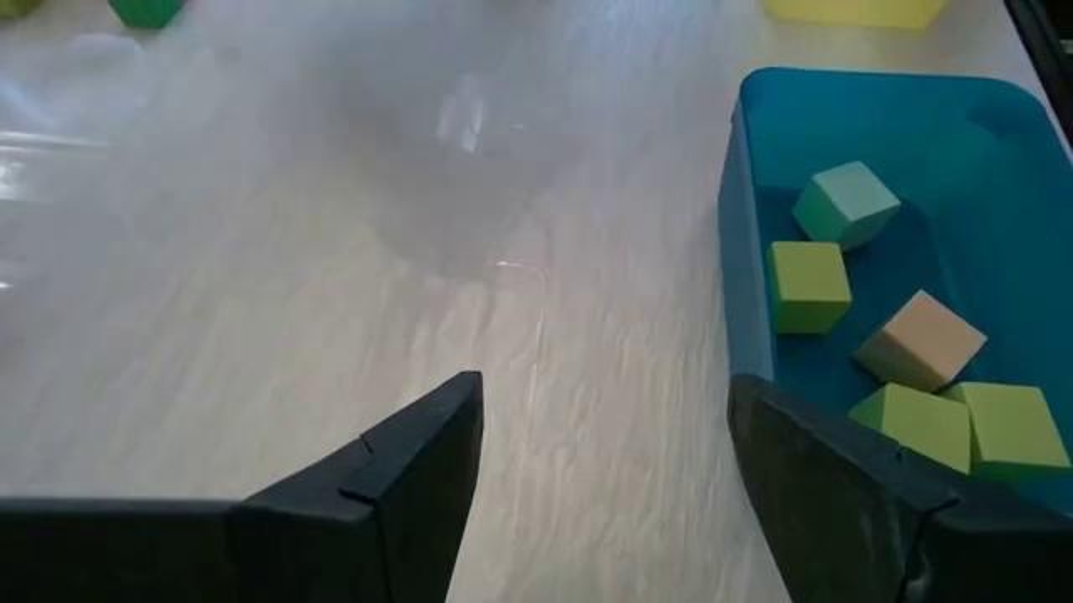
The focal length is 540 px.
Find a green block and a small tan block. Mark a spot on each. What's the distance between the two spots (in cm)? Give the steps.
Green block: at (807, 268), depth ~ 23.0 cm
Small tan block: at (926, 344), depth ~ 21.2 cm
Offset in the image plane ~ 5.0 cm
Depth offset = 23.0 - 21.2 = 1.8 cm
Distance = sqrt(offset in the image plane**2 + depth offset**2) = sqrt(5.0**2 + 1.8**2) = 5.3 cm
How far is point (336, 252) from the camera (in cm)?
28.2
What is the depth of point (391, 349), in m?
0.254
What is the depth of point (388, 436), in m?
0.075
